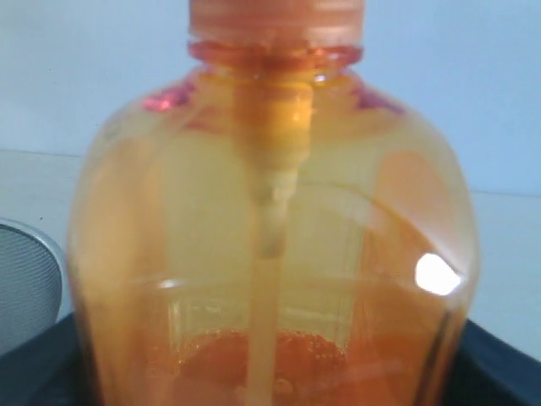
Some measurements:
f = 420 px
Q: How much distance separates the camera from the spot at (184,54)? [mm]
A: 457 millimeters.
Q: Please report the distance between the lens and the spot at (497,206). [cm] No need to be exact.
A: 46 centimeters.
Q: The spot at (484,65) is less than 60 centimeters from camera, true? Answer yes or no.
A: Yes.
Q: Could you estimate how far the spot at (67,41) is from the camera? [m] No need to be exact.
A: 0.47 meters.
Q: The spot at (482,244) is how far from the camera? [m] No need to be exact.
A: 0.40 meters.
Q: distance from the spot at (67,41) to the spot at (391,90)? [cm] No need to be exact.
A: 36 centimeters.
